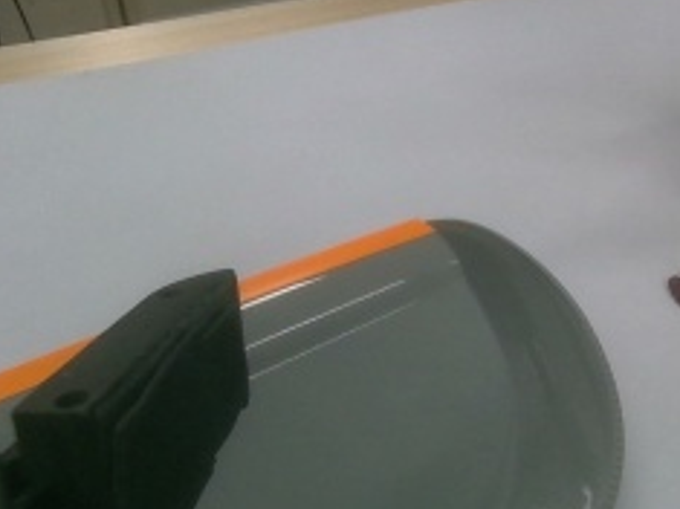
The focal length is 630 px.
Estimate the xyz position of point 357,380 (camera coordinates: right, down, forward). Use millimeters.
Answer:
(6, 40, 201)

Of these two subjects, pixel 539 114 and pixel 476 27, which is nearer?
pixel 539 114

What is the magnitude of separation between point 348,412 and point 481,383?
0.143 feet

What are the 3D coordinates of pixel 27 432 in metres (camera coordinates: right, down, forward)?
(-0.030, 0.017, 0.066)

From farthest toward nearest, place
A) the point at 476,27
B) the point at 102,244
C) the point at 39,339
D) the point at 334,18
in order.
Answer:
the point at 334,18 → the point at 476,27 → the point at 102,244 → the point at 39,339

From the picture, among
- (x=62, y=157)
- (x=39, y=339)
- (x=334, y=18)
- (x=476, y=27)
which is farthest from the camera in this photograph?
(x=334, y=18)

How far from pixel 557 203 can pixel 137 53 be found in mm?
286

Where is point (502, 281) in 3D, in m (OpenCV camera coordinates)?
(0.058, 0.010, 0.217)

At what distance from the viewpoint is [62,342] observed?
22.0 cm

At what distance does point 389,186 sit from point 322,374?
0.109 metres

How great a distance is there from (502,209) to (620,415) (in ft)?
0.368

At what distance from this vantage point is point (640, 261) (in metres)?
0.243

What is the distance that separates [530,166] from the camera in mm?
294

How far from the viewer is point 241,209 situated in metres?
0.272

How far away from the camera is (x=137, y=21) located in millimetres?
1433

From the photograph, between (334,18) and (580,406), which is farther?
(334,18)

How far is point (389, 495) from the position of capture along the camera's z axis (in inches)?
6.81

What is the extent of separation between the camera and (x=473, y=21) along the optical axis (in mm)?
426

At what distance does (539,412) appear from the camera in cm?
19.1

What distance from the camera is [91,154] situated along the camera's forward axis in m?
0.303

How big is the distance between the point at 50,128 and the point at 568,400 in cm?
26.4

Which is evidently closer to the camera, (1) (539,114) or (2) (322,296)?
(2) (322,296)
